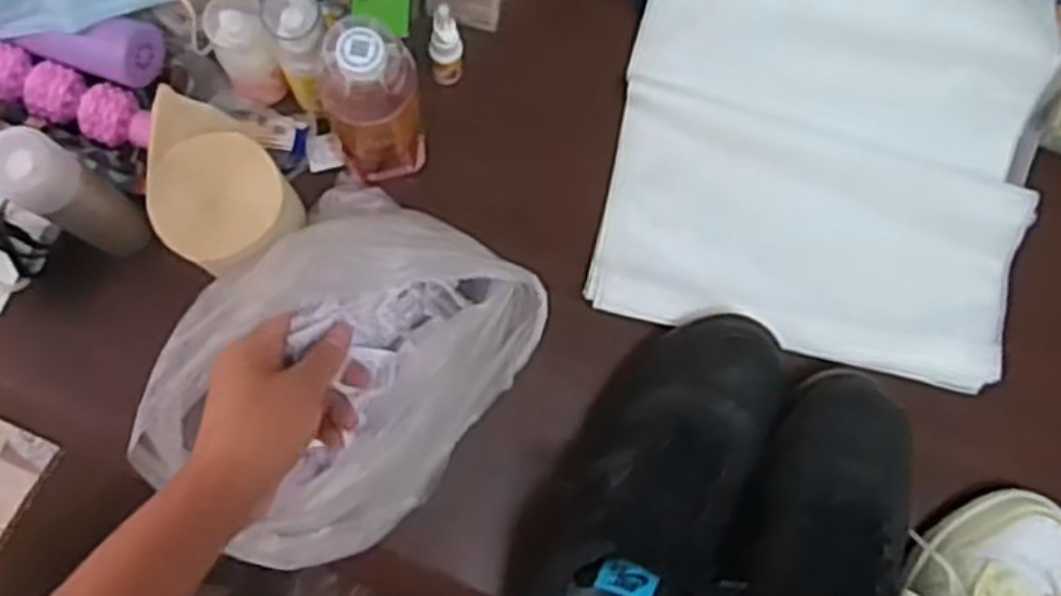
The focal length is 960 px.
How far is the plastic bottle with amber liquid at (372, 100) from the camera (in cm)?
67.2
